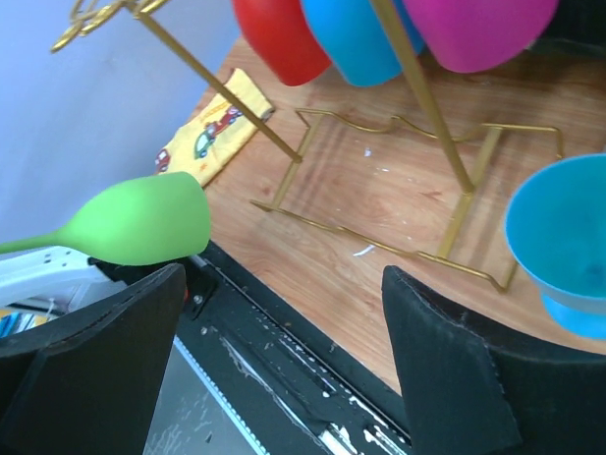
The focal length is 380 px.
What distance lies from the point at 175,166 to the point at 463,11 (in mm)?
633

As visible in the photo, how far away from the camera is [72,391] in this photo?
7.5 cm

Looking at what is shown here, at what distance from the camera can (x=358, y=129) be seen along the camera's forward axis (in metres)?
0.54

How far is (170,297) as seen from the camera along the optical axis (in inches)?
5.17

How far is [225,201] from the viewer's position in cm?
65.1

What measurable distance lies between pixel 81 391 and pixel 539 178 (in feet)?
0.80

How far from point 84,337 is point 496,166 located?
0.42m

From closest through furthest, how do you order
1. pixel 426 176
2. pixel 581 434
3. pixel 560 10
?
pixel 581 434 < pixel 560 10 < pixel 426 176

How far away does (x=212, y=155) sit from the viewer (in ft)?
2.30

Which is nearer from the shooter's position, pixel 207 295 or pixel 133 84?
pixel 207 295

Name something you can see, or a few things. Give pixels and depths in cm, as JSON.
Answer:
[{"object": "green bowl", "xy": [144, 222], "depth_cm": 30.6}]

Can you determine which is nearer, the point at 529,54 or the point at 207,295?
the point at 529,54

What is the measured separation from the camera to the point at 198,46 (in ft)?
2.68

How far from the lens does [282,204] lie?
0.57m

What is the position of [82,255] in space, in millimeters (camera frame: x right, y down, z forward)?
(-306, 40, 524)

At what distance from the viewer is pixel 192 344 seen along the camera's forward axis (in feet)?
1.87

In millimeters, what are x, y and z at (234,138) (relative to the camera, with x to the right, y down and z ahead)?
(-124, -161, 686)

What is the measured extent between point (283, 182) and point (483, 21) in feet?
1.19
